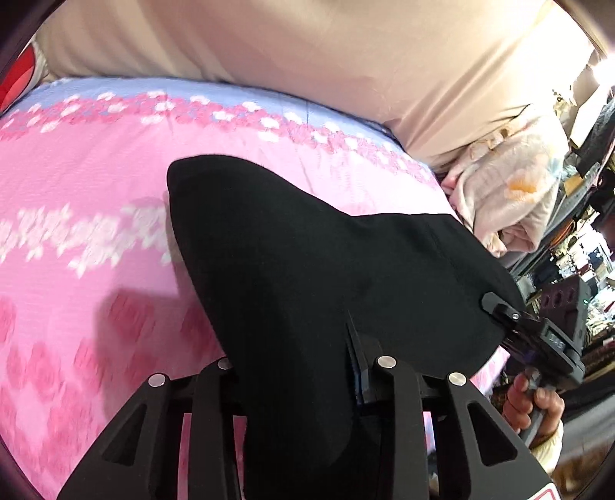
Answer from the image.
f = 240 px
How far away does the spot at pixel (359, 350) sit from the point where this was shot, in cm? 9.2 cm
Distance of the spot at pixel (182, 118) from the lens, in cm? 26.8 cm
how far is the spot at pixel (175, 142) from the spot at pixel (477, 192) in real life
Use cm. 74.0 cm
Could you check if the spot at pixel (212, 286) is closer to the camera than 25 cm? yes
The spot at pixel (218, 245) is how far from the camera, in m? 0.117 m
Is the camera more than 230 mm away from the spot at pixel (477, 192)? yes
